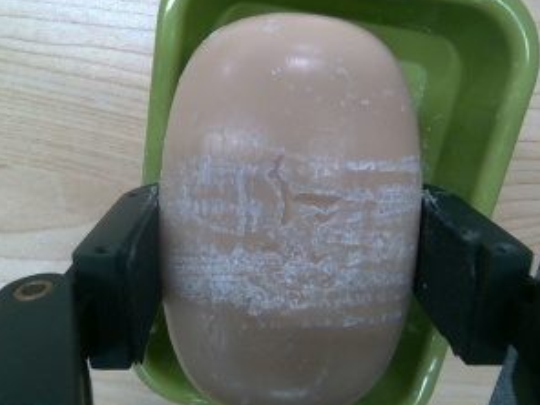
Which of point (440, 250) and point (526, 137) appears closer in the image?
point (440, 250)

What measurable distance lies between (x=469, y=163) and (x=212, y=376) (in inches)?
3.33

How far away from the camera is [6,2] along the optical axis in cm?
12.8

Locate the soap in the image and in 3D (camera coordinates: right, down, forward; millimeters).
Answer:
(290, 234), at (4, 6, 71)

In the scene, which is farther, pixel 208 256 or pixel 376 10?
pixel 376 10

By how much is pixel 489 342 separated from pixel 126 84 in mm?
125

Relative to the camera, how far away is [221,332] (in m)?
0.075

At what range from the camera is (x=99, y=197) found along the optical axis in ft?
0.469

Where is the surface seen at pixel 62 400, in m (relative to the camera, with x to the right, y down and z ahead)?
(-0.024, 0.023, 0.046)

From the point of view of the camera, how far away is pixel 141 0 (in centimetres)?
12.6

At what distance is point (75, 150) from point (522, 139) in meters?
0.155

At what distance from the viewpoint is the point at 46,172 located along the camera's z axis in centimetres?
14.1

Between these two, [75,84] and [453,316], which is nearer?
[453,316]

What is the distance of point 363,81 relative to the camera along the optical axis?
0.071 meters

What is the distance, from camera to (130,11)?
0.127m

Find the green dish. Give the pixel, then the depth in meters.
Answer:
(497, 90), 0.101 meters

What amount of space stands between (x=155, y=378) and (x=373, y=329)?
6.8 centimetres

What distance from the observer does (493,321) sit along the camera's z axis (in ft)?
0.234

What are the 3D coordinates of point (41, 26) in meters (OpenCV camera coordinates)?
(-0.076, -0.059, 0.129)
